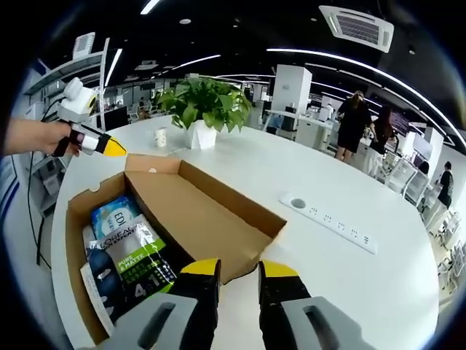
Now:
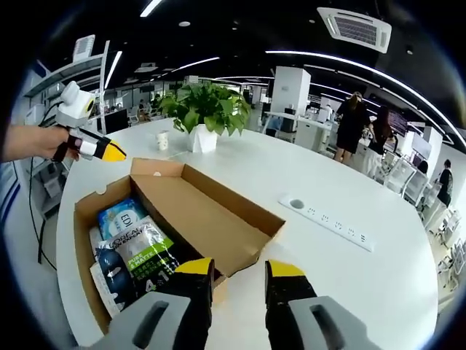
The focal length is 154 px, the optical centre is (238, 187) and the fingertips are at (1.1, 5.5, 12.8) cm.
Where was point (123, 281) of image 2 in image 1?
[113, 284]
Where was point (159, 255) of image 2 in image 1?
[151, 257]
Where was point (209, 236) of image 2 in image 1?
[206, 236]
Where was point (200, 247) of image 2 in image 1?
[193, 250]
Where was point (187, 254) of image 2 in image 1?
[179, 257]
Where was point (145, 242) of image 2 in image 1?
[137, 243]
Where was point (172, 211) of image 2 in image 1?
[166, 210]
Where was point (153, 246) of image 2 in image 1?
[145, 248]
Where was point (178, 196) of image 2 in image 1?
[173, 194]
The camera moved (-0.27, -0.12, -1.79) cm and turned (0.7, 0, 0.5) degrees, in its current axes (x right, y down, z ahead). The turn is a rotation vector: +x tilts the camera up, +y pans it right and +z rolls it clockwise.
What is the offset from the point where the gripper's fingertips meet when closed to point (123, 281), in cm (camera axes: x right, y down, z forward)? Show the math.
Match in image 1: (113, 284)
Lens distortion: too large to triangulate
Depth ~ 12.1 cm
Right of the camera ~ -13.9 cm
Down from the camera ~ 11.3 cm
Offset = (right, down, depth) - fingertips = (-13.9, 11.3, 12.1) - (1.1, 5.5, 12.8) = (-15.0, 5.8, -0.7) cm
Is that point where the fingertips would close? no
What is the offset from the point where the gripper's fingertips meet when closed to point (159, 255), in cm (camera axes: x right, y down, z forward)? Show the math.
Match in image 1: (151, 257)
Lens distortion: too large to triangulate
Depth ~ 16.6 cm
Right of the camera ~ -10.1 cm
Down from the camera ~ 8.7 cm
Offset = (right, down, depth) - fingertips = (-10.1, 8.7, 16.6) - (1.1, 5.5, 12.8) = (-11.2, 3.2, 3.8) cm
Is that point where the fingertips would close? no
